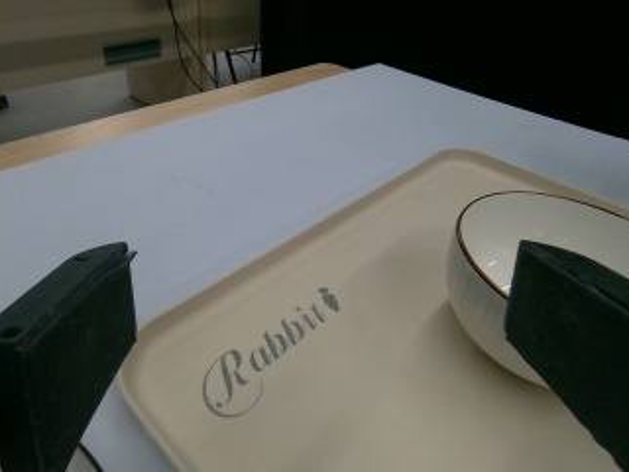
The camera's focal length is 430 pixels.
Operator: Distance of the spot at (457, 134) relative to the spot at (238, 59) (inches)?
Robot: Approximately 68.0in.
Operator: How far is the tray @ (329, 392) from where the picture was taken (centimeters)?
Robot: Approximately 20.9cm.
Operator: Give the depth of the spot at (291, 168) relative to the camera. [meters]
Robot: Approximately 0.385m.
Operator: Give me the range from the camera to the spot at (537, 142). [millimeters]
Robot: Approximately 491mm.
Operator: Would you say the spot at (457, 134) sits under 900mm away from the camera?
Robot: Yes.
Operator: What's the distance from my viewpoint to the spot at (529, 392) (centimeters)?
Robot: Approximately 22.5cm.
